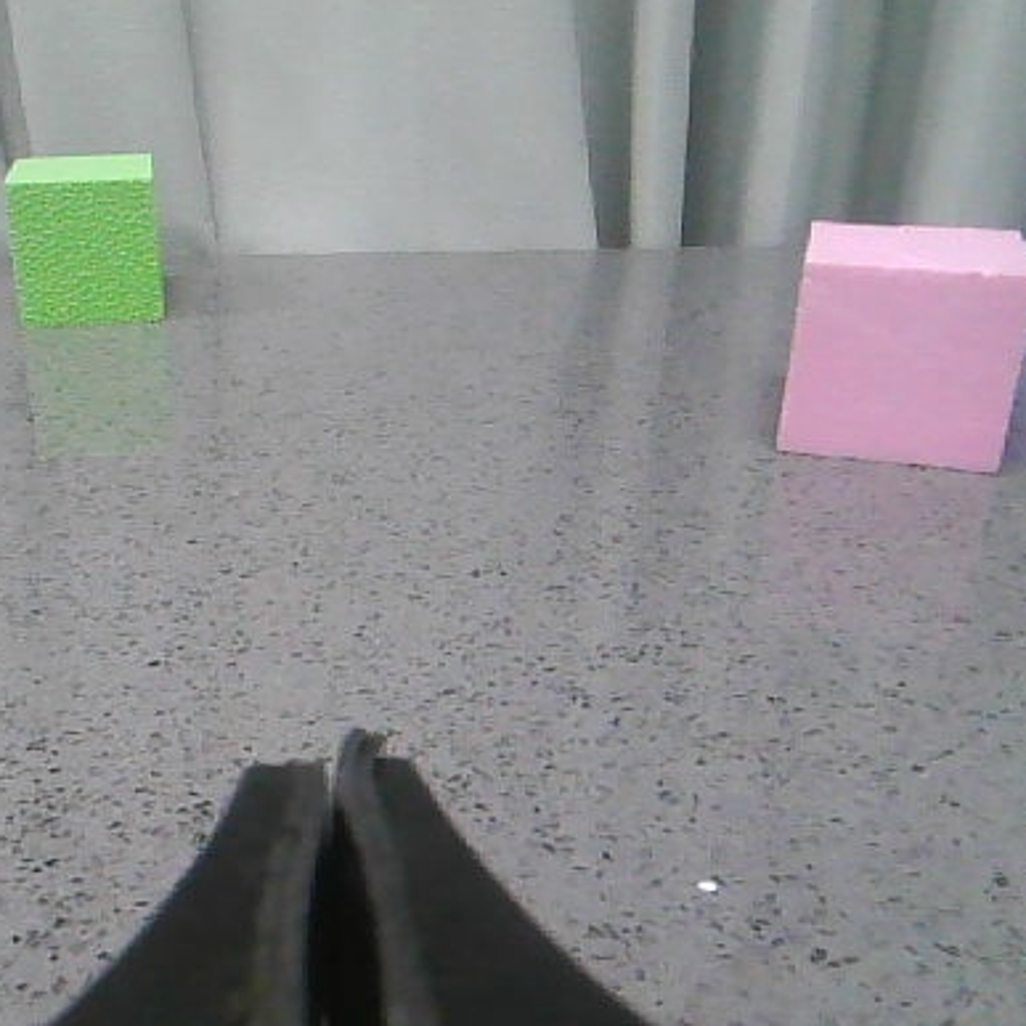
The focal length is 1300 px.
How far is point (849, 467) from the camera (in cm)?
39.6
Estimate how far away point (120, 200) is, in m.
0.536
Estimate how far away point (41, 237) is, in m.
0.538
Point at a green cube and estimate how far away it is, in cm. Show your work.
Pixel: (86, 218)
Opposite edges: (11, 246), (156, 233)
Size in pixels = √((156 − 11)² + (246 − 233)²) = 146 px
Actual size ≈ 6.0 cm
Depth = focal length × actual size / size in pixels = 1300 × 6.0 / 146 = 53.4 cm
